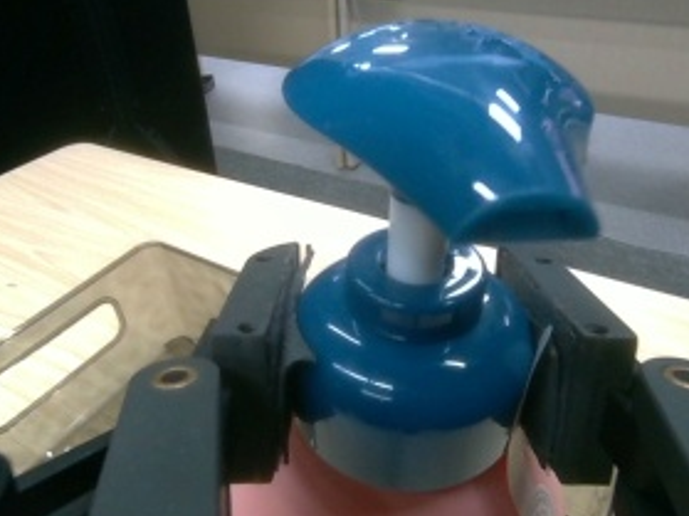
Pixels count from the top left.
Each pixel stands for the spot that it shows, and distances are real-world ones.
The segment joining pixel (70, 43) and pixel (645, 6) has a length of 1340 mm.
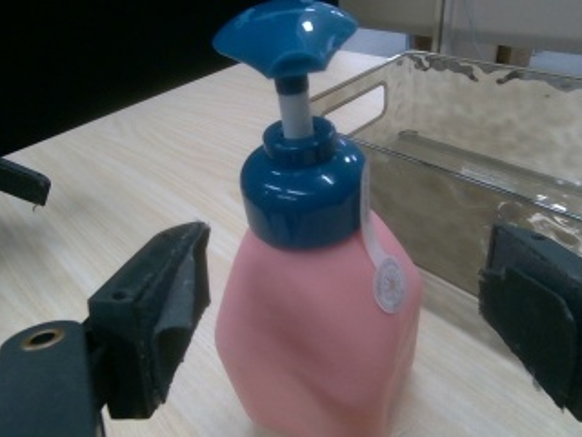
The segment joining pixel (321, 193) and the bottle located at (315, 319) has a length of 38 mm.
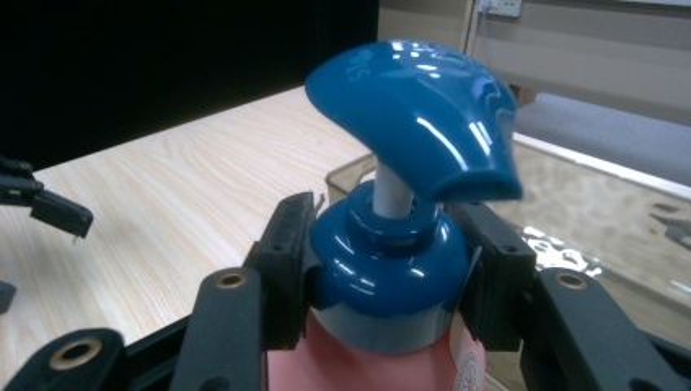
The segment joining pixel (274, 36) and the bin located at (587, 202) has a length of 1223 mm.
